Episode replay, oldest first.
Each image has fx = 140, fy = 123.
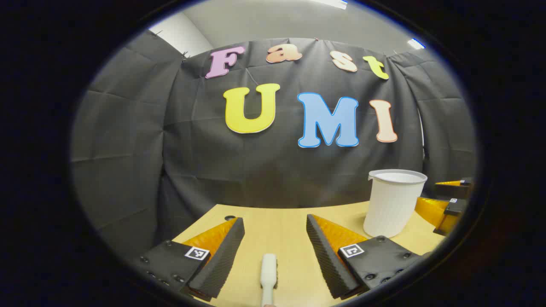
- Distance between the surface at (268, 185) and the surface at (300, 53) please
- 0.719 metres
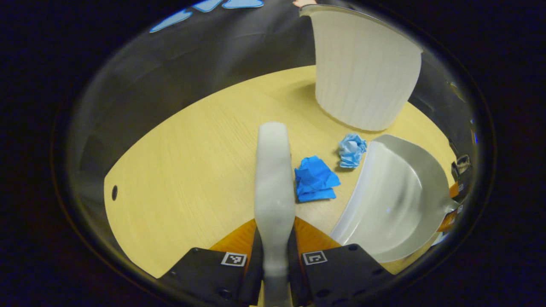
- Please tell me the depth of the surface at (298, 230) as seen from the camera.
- 0.108 metres
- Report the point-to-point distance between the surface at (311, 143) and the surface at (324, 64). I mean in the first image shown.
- 0.465 metres
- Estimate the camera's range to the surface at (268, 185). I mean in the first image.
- 0.512 metres
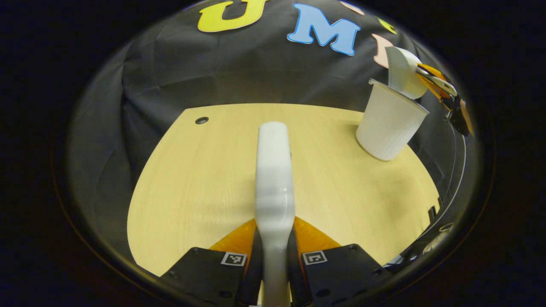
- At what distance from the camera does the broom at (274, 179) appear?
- 0.122 metres
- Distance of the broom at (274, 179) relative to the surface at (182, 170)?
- 0.310 metres
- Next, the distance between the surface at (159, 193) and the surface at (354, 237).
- 0.481 metres
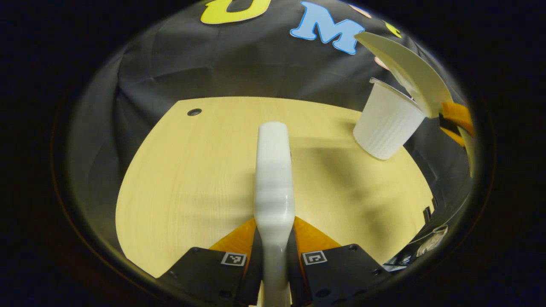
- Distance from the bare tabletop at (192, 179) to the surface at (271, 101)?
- 0.482 metres
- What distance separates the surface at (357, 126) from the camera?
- 0.449 metres
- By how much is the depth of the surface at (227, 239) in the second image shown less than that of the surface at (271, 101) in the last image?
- 0.473 metres
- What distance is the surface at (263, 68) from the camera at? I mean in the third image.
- 0.477 metres
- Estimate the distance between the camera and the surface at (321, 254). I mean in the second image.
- 0.062 metres
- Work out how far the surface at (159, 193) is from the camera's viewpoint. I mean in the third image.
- 0.251 metres
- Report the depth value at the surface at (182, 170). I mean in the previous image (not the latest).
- 0.312 metres
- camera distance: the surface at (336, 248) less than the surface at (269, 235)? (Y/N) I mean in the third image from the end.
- Y
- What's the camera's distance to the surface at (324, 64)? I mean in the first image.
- 0.485 metres
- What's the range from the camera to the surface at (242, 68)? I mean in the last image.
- 0.453 metres
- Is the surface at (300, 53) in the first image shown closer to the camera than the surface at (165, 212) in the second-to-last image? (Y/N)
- N
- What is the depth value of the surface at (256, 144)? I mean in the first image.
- 0.514 metres
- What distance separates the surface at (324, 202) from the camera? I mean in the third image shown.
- 0.277 metres
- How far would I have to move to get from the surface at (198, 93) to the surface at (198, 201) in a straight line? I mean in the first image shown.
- 0.596 metres
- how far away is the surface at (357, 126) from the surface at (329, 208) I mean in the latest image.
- 0.385 metres
